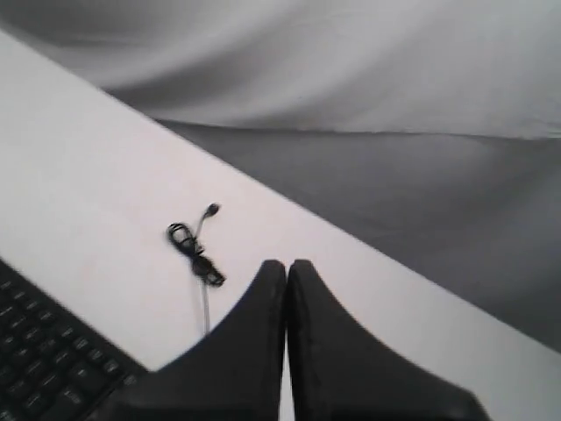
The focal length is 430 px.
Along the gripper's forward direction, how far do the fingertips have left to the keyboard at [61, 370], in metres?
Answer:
About 0.203 metres along the axis.
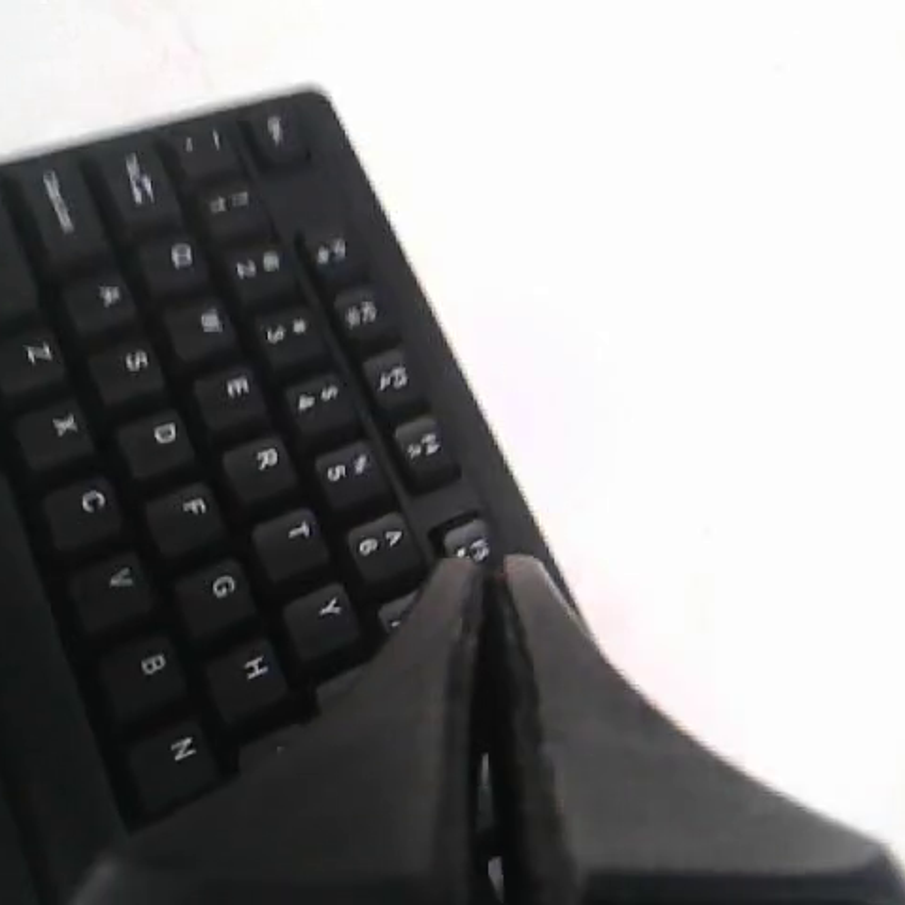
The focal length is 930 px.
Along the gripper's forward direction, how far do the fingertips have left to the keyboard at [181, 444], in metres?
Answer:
About 0.095 metres along the axis.
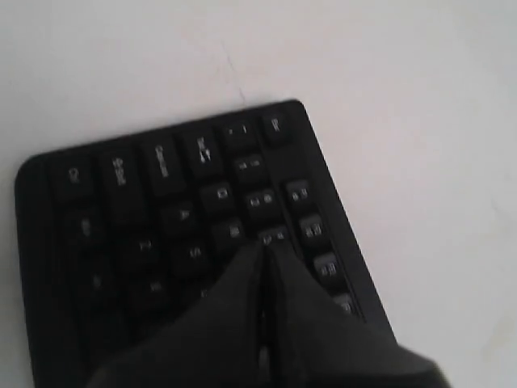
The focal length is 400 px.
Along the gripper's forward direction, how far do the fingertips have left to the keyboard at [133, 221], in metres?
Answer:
About 0.052 metres along the axis.
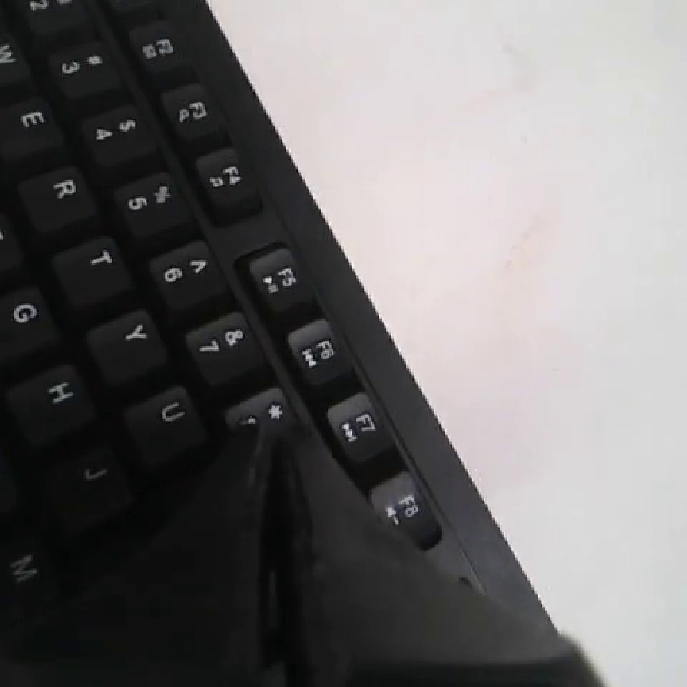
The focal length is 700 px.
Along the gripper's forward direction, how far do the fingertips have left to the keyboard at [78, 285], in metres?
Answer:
About 0.044 metres along the axis.
